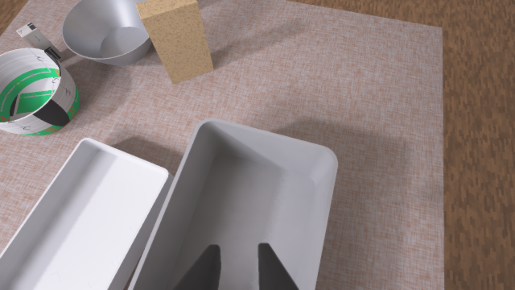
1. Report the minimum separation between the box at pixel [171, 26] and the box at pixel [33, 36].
Around 15.5 cm
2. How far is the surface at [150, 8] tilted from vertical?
Around 90°
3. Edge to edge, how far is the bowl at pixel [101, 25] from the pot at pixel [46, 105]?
Around 2.0 cm
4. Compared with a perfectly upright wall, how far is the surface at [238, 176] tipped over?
Around 90°
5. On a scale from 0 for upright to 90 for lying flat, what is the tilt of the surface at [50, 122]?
Around 9°
